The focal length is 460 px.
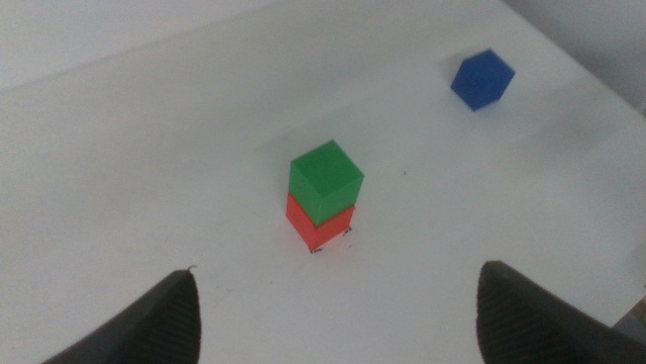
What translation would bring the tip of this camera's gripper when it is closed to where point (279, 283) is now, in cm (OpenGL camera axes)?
(-4.8, -7.2, -34.5)

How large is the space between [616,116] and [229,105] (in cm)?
54.7

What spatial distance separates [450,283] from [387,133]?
209 millimetres

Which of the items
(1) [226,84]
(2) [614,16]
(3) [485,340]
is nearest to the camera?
(3) [485,340]

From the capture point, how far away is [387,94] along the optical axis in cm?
63.6

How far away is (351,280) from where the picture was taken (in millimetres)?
475

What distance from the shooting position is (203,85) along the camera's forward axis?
61.7 centimetres

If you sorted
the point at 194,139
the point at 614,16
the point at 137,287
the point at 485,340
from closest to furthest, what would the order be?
1. the point at 485,340
2. the point at 137,287
3. the point at 194,139
4. the point at 614,16

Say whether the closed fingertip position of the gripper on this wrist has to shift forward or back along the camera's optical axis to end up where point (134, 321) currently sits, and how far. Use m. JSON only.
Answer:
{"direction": "back", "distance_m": 0.030}

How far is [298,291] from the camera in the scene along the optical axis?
46.2 centimetres

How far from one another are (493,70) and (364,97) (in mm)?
168

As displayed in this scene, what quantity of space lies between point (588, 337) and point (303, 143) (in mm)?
509

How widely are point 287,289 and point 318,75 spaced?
12.72 inches

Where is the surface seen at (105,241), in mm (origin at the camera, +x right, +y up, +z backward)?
(-221, -60, -468)

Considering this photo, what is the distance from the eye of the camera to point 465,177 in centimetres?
56.7

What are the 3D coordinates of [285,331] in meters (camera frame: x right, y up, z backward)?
(-0.036, -0.142, -0.439)

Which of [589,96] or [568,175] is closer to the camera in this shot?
[568,175]

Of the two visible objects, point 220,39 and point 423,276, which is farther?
point 220,39

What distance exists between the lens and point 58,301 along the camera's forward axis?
1.405ft

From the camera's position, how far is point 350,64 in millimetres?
668

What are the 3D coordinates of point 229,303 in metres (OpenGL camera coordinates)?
(-0.091, -0.118, -0.447)

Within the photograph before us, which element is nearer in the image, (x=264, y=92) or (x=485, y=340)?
(x=485, y=340)

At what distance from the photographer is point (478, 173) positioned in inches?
22.54

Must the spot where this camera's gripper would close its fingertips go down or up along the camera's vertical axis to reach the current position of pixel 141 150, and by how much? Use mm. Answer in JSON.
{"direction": "up", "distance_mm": 69}

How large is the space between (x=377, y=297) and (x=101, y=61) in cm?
47.0

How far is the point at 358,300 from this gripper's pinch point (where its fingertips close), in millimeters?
357

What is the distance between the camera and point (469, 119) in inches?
24.47
